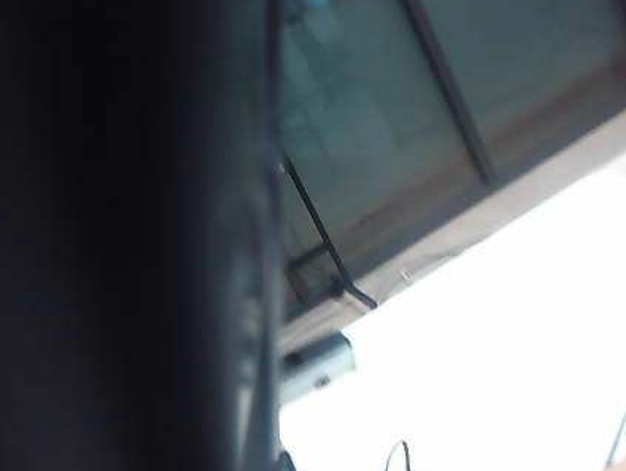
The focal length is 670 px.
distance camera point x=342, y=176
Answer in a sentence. I'd say 132.9 in.
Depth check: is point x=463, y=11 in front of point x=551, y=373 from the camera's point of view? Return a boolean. False
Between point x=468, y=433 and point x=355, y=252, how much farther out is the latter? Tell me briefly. Just about 111.4 in.
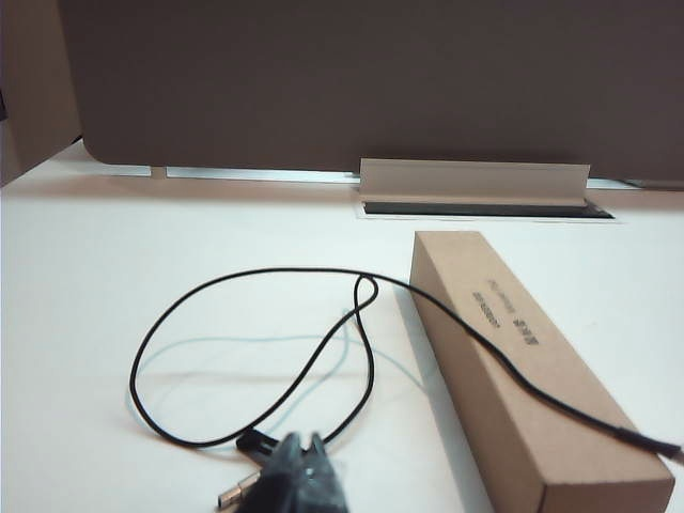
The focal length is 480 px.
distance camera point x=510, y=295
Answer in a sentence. I'd say 14.6 in.
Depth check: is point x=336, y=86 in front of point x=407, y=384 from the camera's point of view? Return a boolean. False
